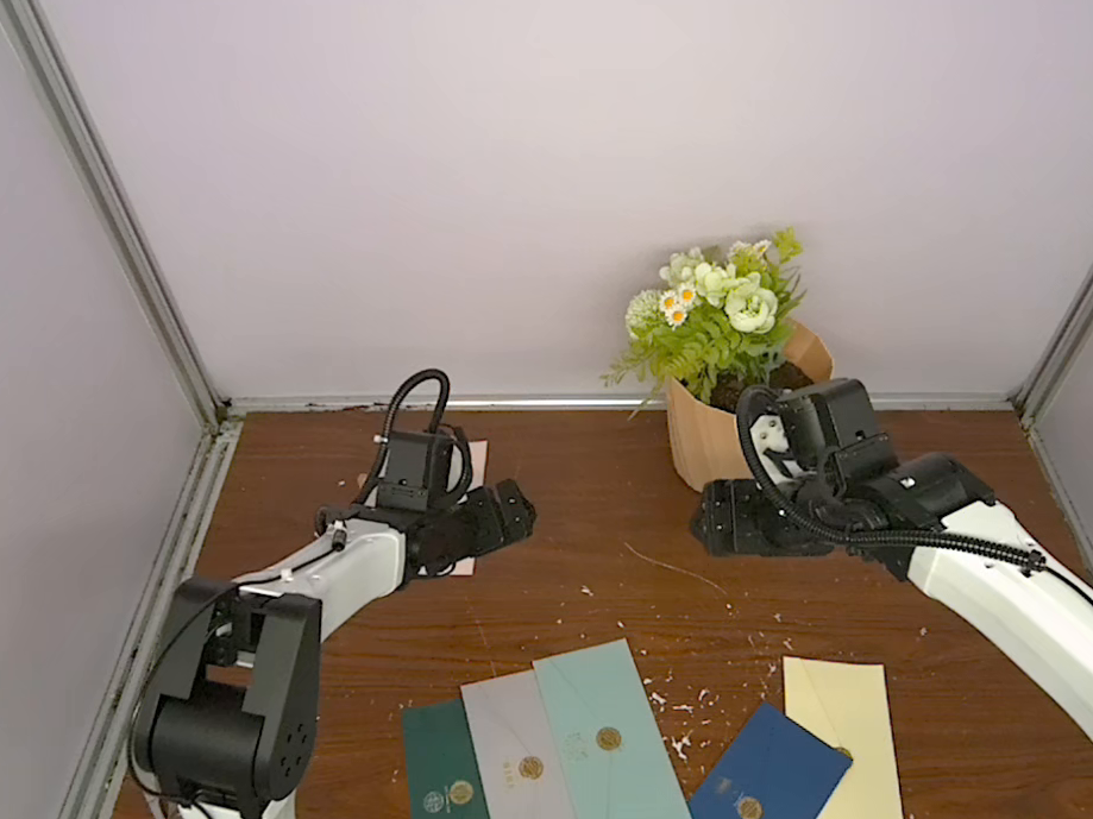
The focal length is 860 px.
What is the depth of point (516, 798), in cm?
88.0
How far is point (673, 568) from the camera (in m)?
1.061
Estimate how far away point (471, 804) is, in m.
0.875
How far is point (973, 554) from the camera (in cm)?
52.9
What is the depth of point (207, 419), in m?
1.256
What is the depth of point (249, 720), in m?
0.524
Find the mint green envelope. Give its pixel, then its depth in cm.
(620, 747), 91.1 cm
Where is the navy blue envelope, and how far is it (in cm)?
(754, 811), 86.5 cm
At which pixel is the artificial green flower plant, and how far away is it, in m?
(729, 351), 0.891 m
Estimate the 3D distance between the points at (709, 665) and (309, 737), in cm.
53.2
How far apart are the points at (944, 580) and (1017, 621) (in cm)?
5.0
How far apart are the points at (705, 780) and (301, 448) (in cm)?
70.0
